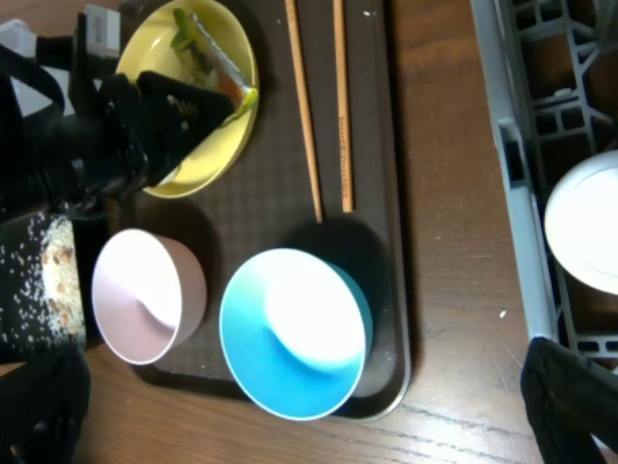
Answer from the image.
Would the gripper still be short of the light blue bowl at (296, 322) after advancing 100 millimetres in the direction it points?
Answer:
yes
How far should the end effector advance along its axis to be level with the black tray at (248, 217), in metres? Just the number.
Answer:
0.27
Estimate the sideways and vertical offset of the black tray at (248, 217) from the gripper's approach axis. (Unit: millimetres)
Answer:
left: 44 and down: 87
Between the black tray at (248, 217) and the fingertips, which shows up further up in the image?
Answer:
the black tray at (248, 217)
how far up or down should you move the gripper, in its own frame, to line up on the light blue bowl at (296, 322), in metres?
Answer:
down: 0.15
